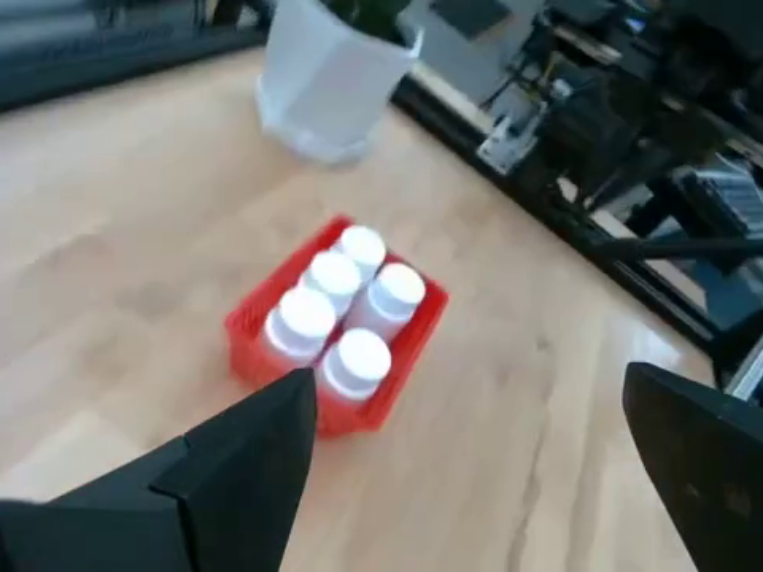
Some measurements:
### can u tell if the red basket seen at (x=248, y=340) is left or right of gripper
Left.

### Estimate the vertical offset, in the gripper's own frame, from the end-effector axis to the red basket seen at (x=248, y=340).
Down: 77mm.

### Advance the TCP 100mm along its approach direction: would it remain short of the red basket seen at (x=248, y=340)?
Yes.

